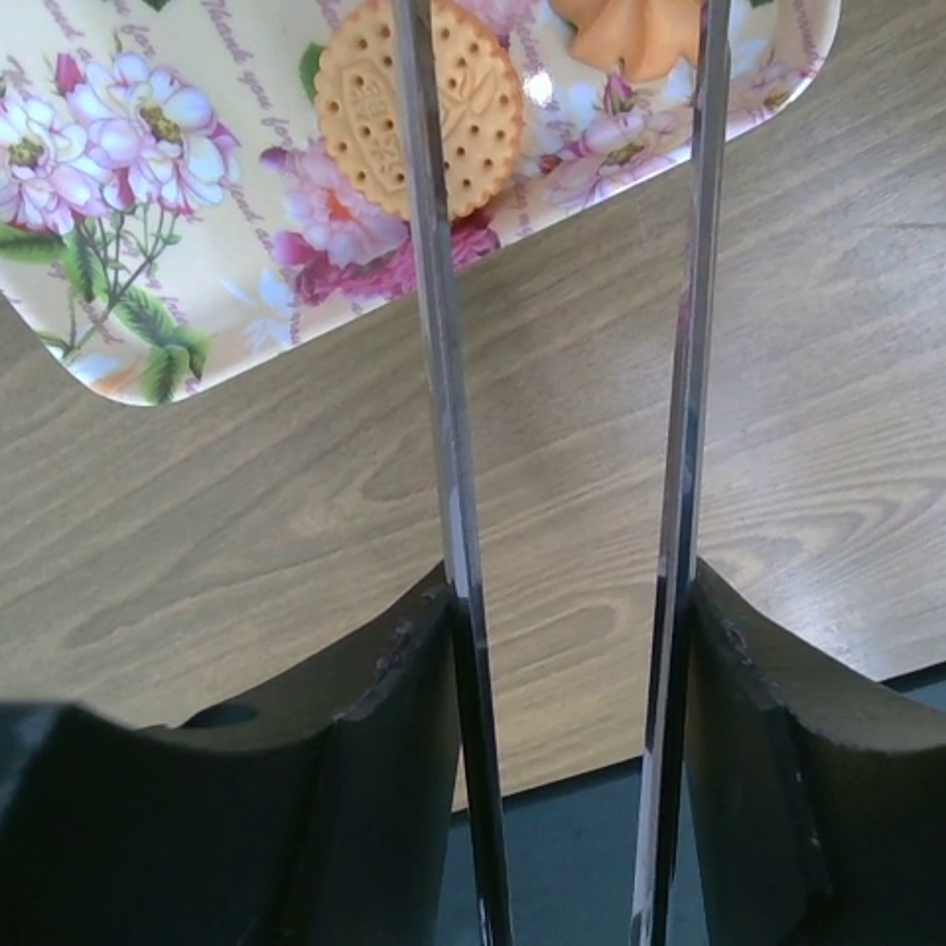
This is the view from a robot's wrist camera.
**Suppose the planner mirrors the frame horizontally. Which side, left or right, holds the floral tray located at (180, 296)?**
right

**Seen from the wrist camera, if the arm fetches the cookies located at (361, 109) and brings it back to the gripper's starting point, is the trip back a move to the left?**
no

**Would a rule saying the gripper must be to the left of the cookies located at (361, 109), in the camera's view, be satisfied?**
no

